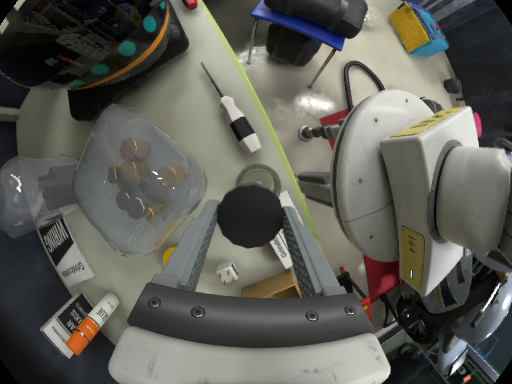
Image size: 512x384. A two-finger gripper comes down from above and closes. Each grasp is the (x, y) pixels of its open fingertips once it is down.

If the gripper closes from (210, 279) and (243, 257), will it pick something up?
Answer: Yes

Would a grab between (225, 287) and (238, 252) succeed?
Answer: Yes

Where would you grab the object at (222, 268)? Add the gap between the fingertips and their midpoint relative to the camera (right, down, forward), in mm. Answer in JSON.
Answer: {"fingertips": [[215, 274], [241, 265]], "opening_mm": 51, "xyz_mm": [-49, 137, 301]}

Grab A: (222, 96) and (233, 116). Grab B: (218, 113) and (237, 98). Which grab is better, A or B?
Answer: B

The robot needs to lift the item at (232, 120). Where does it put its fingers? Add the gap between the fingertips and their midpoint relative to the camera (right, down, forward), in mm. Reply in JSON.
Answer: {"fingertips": [[214, 111], [239, 97]], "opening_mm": 43, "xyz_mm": [-45, -135, 259]}

